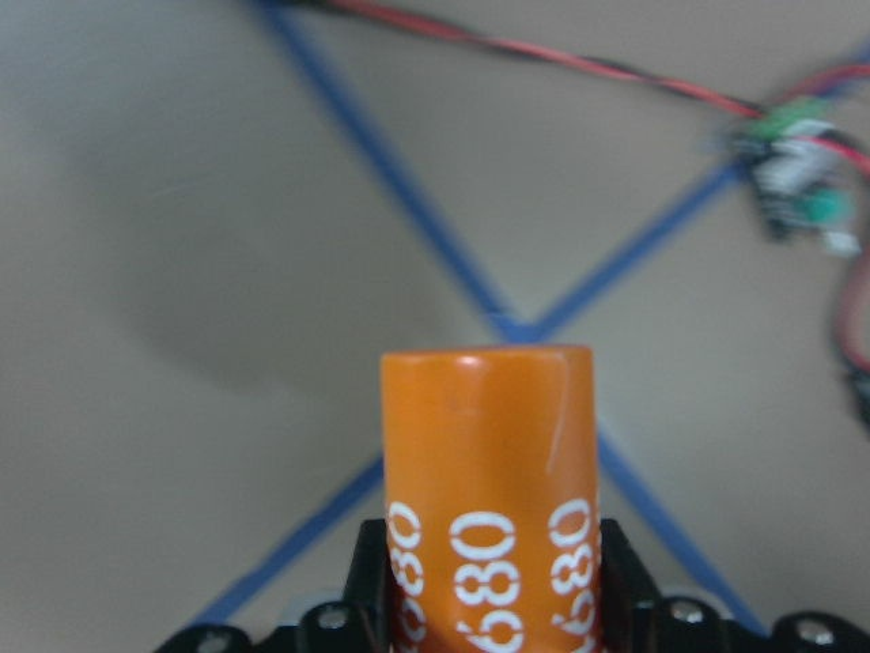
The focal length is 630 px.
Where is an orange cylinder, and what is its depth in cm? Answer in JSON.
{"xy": [494, 536], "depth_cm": 11.9}
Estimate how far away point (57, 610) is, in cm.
24.4
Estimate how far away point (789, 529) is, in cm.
30.3
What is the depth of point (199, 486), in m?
0.25
